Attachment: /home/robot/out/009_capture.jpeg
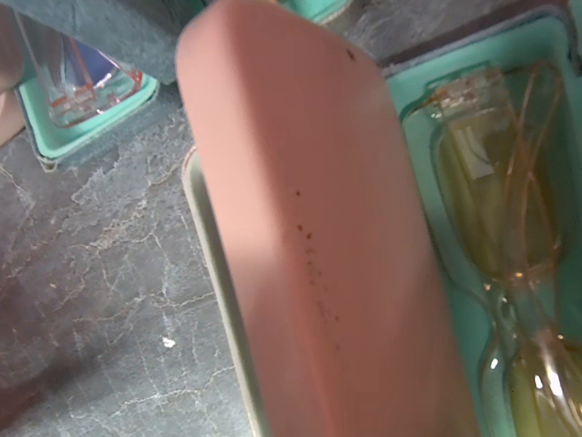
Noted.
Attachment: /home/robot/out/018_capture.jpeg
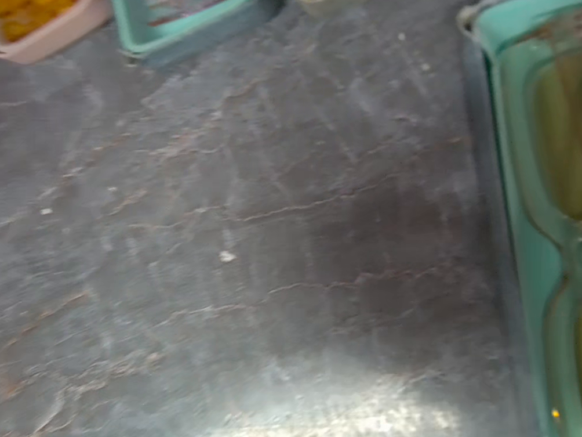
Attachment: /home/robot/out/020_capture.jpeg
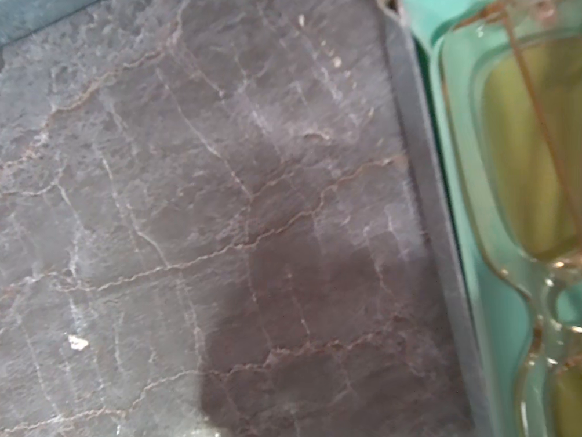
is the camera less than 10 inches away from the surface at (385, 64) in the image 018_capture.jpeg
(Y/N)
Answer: Y
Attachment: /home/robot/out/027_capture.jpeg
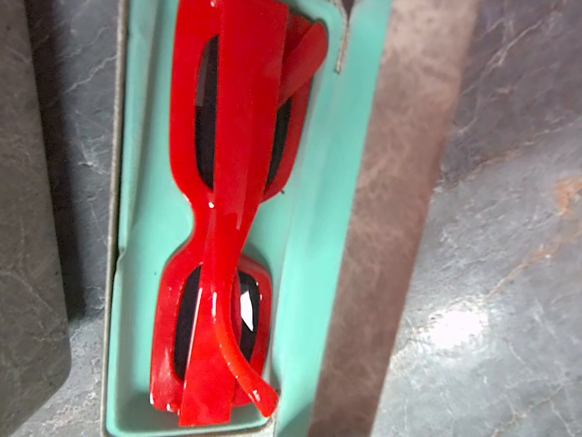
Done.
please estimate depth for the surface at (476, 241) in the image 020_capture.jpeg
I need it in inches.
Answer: The camera is 4.0 inches from the surface at (476, 241) in the image 020_capture.jpeg.
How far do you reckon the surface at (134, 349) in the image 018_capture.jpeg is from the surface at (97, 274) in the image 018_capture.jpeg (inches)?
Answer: Around 1.5 inches, point to point.
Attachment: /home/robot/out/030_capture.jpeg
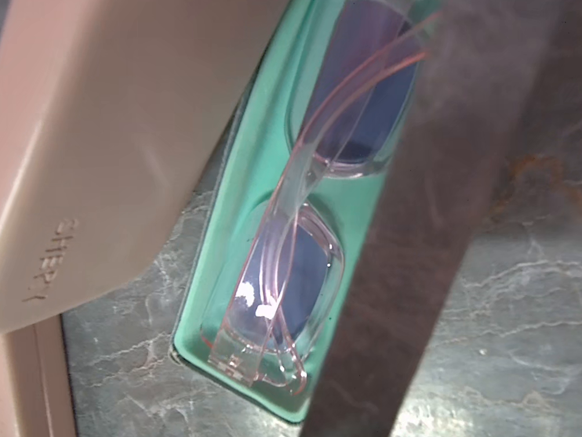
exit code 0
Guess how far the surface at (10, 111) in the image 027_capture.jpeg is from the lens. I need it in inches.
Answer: Maybe 5.6 inches.
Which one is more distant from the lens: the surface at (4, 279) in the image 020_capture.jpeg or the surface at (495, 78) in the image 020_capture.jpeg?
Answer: The more distant is the surface at (4, 279) in the image 020_capture.jpeg.
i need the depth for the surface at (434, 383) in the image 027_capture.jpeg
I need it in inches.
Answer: Close to 6.5 inches.
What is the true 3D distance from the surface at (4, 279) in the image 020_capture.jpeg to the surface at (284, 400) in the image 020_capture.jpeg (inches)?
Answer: I'd say 3.5 inches.
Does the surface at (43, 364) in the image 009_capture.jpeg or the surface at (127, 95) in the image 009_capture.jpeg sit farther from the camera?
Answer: The surface at (43, 364) in the image 009_capture.jpeg is more distant.
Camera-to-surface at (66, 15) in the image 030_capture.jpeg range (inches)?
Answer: 3.0 inches or so.
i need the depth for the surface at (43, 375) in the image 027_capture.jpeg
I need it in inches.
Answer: Roughly 6.2 inches from the viewpoint.
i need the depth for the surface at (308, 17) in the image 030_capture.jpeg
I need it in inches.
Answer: Close to 5.5 inches.
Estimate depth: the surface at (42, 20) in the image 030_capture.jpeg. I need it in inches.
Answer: Estimated at 3.1 inches.
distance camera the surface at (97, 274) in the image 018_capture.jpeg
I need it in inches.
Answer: The surface at (97, 274) in the image 018_capture.jpeg sits about 7.6 inches away.
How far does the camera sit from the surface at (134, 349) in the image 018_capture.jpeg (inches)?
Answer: It's 7.3 inches away.
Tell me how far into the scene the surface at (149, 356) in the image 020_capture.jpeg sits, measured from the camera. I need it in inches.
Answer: Roughly 4.7 inches from the viewpoint.
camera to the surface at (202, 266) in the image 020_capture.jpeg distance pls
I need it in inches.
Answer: The depth is 4.6 inches.
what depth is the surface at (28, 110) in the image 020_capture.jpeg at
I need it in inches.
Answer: I'd say 4.9 inches.
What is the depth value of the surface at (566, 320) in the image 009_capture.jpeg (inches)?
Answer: Estimated at 4.6 inches.
